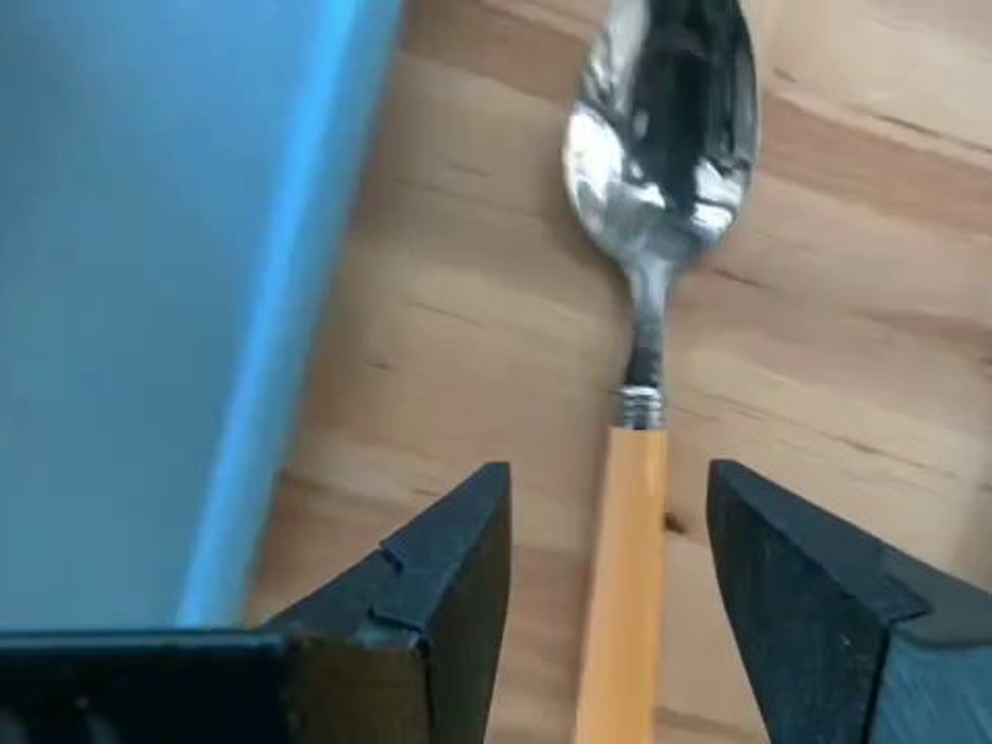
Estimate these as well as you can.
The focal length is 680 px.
[INFO] alignment offset from the gripper's centerline to the handle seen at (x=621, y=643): Right: 1 centimetre and down: 7 centimetres.
[INFO] the spoon lateral side vs the fingertips: Right.
[INFO] hand-cam up/down offset from the gripper's centerline to the spoon: Up: 6 centimetres.
[INFO] the spoon distance from viewpoint: 15 centimetres.
[INFO] the handle depth estimate: 17 centimetres.
